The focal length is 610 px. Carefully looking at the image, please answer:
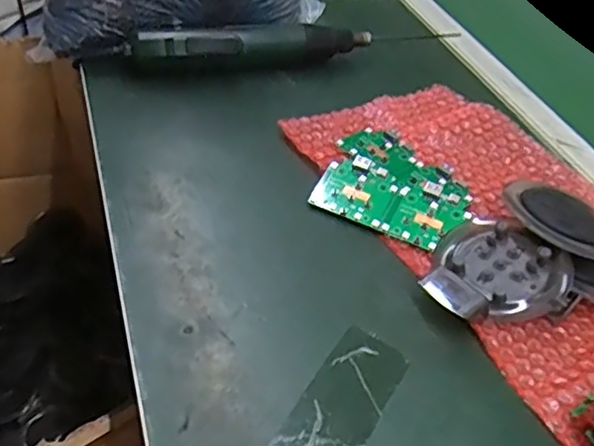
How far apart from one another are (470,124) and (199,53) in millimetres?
257

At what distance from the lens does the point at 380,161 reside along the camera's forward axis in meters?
0.504

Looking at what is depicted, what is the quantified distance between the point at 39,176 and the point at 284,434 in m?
0.756

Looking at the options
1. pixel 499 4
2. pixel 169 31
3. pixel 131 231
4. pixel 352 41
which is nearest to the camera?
pixel 131 231

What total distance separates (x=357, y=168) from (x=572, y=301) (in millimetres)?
184

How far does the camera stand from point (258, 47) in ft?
1.922

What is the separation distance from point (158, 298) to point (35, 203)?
656 millimetres

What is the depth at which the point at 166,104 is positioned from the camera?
54.3 cm

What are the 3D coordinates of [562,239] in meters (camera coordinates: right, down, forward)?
(0.186, 0.011, 0.428)

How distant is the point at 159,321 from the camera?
37.9 centimetres

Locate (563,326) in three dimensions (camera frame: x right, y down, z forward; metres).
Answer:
(0.177, 0.069, 0.406)

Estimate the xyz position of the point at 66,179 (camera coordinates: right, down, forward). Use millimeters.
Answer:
(-365, -69, 965)

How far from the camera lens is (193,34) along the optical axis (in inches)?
22.22

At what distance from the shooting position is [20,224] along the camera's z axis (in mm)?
965

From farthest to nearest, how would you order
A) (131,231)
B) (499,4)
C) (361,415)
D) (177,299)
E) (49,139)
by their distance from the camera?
1. (499,4)
2. (49,139)
3. (131,231)
4. (177,299)
5. (361,415)

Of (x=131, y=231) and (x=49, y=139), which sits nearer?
(x=131, y=231)

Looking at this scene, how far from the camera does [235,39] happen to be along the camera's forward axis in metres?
0.577

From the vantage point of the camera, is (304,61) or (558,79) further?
(558,79)

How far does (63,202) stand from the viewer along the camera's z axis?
0.967 m

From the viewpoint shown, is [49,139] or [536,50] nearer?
[49,139]

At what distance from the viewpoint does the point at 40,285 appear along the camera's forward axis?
3.098 ft

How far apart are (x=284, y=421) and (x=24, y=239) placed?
0.763m

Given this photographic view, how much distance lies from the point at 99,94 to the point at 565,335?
42.2 cm
